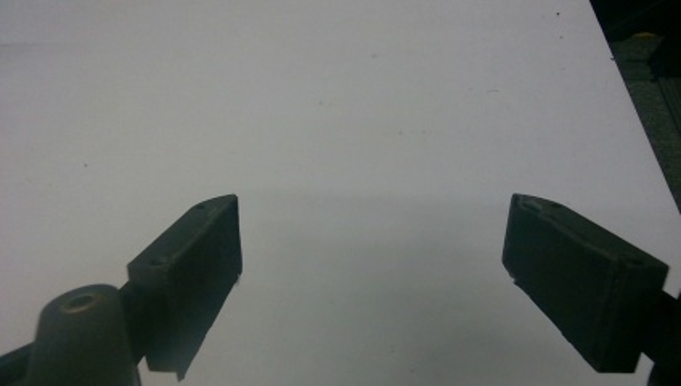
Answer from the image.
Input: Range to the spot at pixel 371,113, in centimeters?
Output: Approximately 20.2 cm.
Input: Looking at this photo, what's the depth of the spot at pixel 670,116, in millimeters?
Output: 1001 mm.
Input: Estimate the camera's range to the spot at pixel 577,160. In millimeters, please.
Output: Estimated at 170 mm.
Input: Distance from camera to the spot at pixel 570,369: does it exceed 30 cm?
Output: no
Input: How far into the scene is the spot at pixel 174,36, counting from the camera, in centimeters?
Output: The camera is 27.0 cm from the spot at pixel 174,36.
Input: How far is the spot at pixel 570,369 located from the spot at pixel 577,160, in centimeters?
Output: ~9.7 cm
